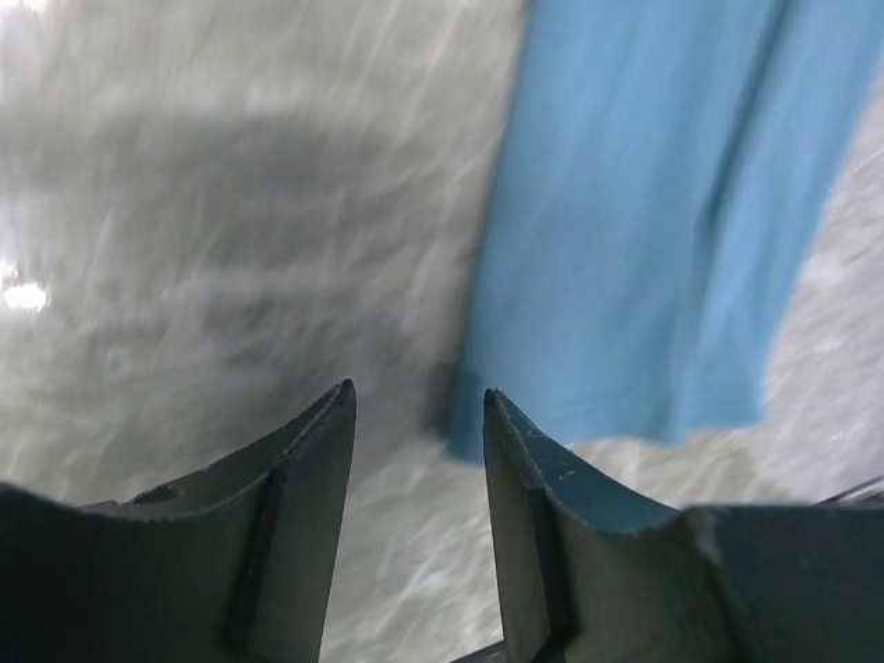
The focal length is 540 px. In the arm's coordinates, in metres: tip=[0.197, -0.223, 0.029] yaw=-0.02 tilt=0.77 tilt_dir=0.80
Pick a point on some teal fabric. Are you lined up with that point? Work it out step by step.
Teal fabric: at (680, 131)
Spot straight below the gripper: (390, 378)
Error right in the picture ~ 0.113 m
Error up in the picture ~ 0.071 m
Picture right, in the arm's axes = (cos(yaw), sin(yaw)) = (cos(-0.02), sin(-0.02)) = (1.000, -0.020)
Picture up, in the arm's axes = (-sin(yaw), cos(yaw)) = (0.020, 1.000)
Move = error right * picture right + error up * picture up = 0.113 * (1.000, -0.020) + 0.071 * (0.020, 1.000) = (0.114, 0.069) m
New position = tip + move = (0.197, -0.223) + (0.114, 0.069) = (0.311, -0.154) m
Distance to move = sqrt(0.114**2 + 0.069**2) = 0.133 m
Lined up (within 0.02 m)? 0.133 >= 0.02, so no
